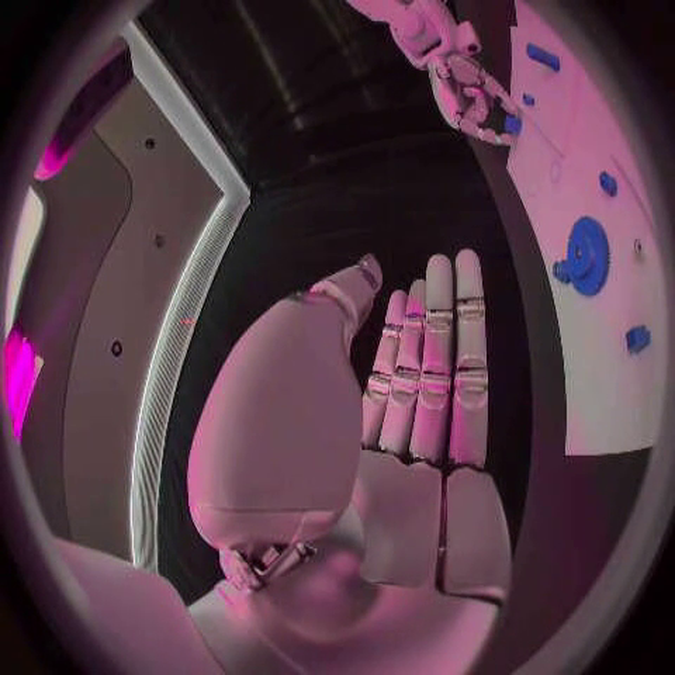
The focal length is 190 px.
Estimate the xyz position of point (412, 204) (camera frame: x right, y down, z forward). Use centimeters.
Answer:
(33.9, -50.1, 77.6)

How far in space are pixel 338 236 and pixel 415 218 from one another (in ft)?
1.219

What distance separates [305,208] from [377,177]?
456mm

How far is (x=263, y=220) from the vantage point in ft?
3.967

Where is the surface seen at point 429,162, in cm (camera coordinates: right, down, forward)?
(49.3, -77.7, 81.4)

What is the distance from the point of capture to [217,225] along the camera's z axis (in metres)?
1.313

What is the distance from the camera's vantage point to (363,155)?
3.461 feet

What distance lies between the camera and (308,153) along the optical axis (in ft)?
3.974

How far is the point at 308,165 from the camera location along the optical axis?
4.211ft

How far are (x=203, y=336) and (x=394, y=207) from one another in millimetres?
1260

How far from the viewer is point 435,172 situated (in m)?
0.783

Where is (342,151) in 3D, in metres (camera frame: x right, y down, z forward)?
(0.013, -1.101, 1.148)

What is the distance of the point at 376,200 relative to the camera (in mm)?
869

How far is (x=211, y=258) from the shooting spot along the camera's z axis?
1.262 m

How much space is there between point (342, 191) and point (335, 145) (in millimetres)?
463

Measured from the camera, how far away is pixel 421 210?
74.8cm
